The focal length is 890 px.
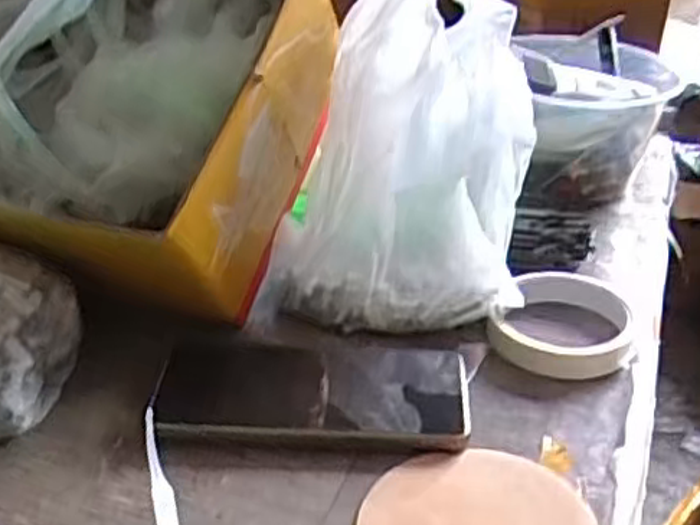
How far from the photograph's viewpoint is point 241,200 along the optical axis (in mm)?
488

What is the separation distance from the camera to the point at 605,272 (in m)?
0.601

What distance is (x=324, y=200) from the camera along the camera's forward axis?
0.545 metres

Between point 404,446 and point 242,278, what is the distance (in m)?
0.146

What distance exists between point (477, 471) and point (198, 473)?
0.443 ft

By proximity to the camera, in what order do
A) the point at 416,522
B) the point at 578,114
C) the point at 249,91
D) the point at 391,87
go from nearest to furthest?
the point at 416,522 → the point at 249,91 → the point at 391,87 → the point at 578,114

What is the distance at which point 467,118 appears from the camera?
56.6cm

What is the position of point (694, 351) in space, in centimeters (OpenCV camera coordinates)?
(62.6, 16.2, 158.2)

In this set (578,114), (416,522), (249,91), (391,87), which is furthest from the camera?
(578,114)

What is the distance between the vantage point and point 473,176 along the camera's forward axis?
570 millimetres

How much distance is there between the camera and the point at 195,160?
49.8 cm

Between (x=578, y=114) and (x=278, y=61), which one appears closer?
(x=278, y=61)

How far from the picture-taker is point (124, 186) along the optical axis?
0.495 m

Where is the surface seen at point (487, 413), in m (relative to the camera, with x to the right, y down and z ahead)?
(0.073, 0.080, 0.469)

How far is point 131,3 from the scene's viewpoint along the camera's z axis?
0.551 m

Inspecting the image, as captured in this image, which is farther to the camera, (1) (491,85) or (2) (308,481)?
(1) (491,85)

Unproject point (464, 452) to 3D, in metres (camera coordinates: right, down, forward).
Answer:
(0.057, 0.095, 0.439)

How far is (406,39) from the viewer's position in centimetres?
50.2

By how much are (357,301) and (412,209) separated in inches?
2.69

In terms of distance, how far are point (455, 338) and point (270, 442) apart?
141 mm

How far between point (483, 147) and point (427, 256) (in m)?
0.094

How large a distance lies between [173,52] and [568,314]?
28.2 centimetres

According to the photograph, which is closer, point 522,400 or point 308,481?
point 308,481
